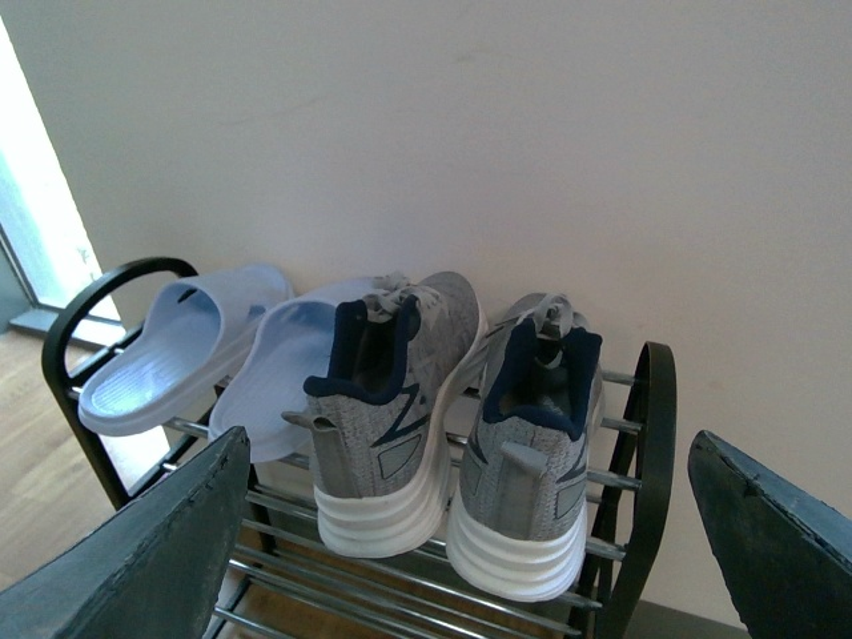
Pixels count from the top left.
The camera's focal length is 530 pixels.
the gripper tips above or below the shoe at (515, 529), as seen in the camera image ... above
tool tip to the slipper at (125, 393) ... 407 millimetres
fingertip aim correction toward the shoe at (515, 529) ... right 37 millimetres, then down 154 millimetres
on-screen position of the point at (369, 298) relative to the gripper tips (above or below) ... above
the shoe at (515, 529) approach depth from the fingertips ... 105 millimetres
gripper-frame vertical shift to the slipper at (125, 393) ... down 188 millimetres
